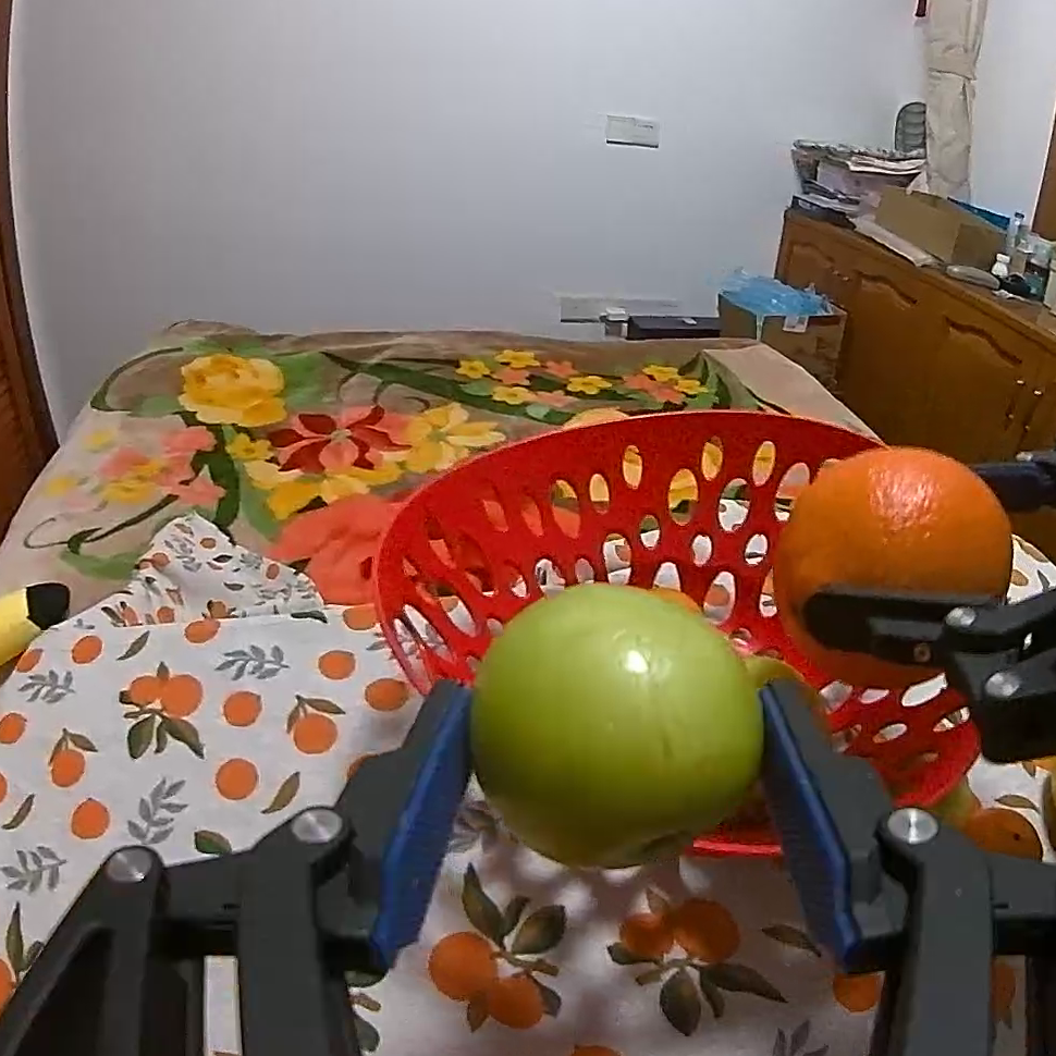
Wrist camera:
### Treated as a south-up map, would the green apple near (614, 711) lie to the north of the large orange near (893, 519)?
yes

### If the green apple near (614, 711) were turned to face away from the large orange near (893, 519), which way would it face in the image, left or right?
left

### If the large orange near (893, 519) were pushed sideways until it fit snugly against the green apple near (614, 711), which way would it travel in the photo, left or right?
left

